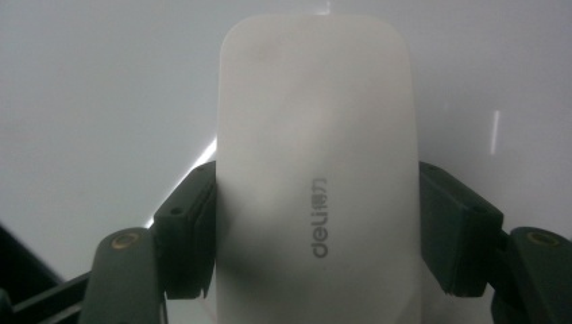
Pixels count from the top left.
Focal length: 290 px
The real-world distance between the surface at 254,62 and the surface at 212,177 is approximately 38 mm.
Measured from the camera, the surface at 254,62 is 93 mm away.
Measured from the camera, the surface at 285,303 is 84 mm away.
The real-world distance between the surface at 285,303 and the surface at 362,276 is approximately 24 mm.
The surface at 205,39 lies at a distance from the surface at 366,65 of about 180 mm.
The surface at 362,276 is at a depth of 85 mm.
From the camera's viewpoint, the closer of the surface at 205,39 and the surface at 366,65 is the surface at 366,65.
